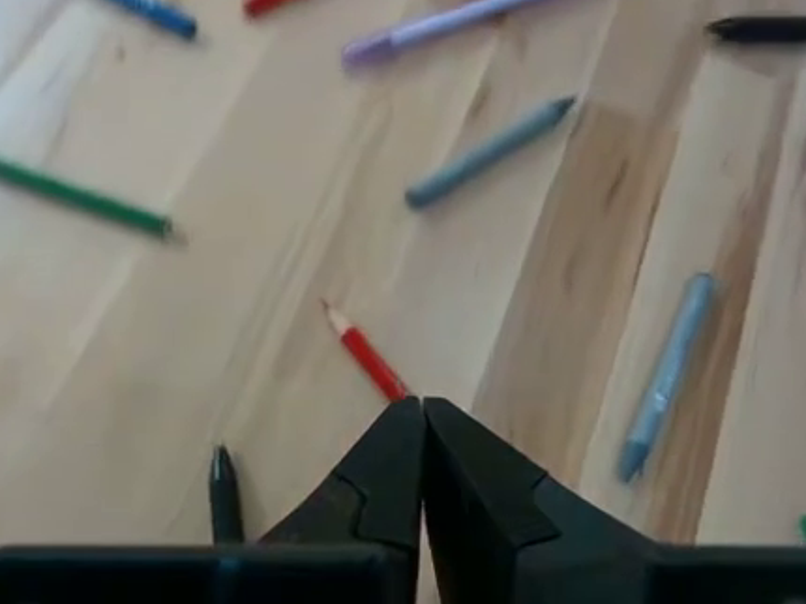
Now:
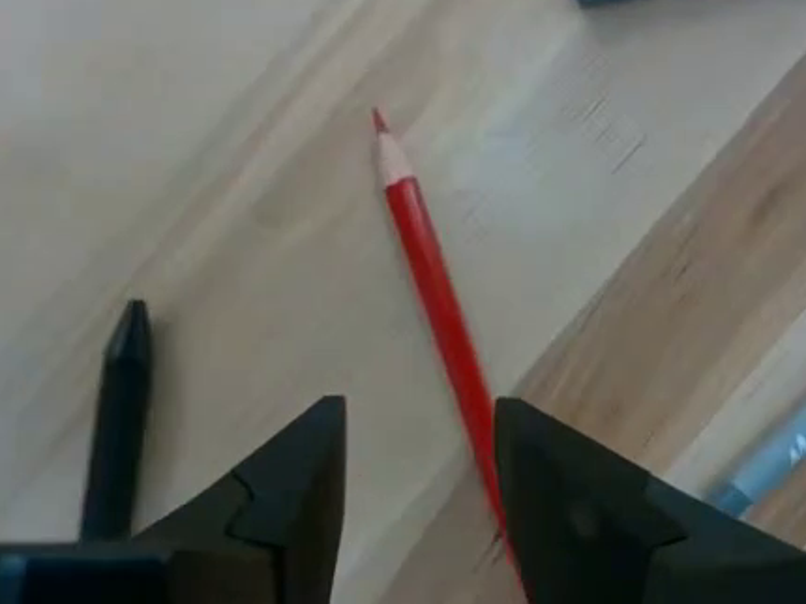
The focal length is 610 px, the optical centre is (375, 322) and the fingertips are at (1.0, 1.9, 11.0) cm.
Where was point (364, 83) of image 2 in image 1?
[311, 287]
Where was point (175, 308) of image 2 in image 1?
[243, 443]
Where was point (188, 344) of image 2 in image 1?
[255, 462]
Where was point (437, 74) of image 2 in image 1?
[350, 270]
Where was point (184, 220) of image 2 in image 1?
[235, 390]
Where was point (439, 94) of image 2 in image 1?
[353, 279]
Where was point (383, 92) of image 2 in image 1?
[323, 289]
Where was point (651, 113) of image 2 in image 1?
[477, 249]
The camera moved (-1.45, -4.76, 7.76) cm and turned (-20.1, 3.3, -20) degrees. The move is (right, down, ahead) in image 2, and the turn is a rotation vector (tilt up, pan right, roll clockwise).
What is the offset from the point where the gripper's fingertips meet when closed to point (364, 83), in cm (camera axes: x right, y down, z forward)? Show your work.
In image 1: (311, 287)
Lens distortion: small
Corrected for the turn = (311, 287) rotated by (20.1, -3.3, 20) degrees = (325, 32)
Disparity in y = 32 - 83 = -51 px
Pixels from centre = 32 - 322 = -290 px
Depth = (focal length * move down - pixels from centre * move ahead) / disparity = (610 * (-4.76) - (-290) * 7.76) / (-51) = (-2903.6 - (-2250.4)) / (-51) = -653.2 / (-51) = 12.8 cm
Right of the camera = (x - centre x) * depth / focal length = (364 - 375) * 12.8 / 610 = -0.2 cm
Down from the camera = (y - centre y) * depth / focal length = (83 - 322) * 12.8 / 610 = -5.0 cm
Offset = (right, down, depth) - fingertips = (-0.2, -5.0, 12.8) - (1.0, 1.9, 11.0) = (-1.2, -6.9, 1.8) cm
Between the fingers? no
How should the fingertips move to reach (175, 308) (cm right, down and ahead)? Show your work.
In image 1: (243, 443)
Lens distortion: small
Corrected for the turn = (243, 443) rotated by (20.1, -3.3, 20) degrees = (209, 171)
Disparity in y = 171 - 308 = -137 px
Pixels from centre = 171 - 322 = -151 px
Depth = (focal length * move down - pixels from centre * move ahead) / disparity = (610 * (-4.76) - (-151) * 7.76) / (-137) = (-2903.6 - (-1171.76)) / (-137) = -1731.84 / (-137) = 12.6 cm
Right of the camera = (x - centre x) * depth / focal length = (175 - 375) * 12.6 / 610 = -4.1 cm
Down from the camera = (y - centre y) * depth / focal length = (308 - 322) * 12.6 / 610 = -0.3 cm
Offset = (right, down, depth) - fingertips = (-4.1, -0.3, 12.6) - (1.0, 1.9, 11.0) = (-5.1, -2.2, 1.6) cm
Between the fingers? no
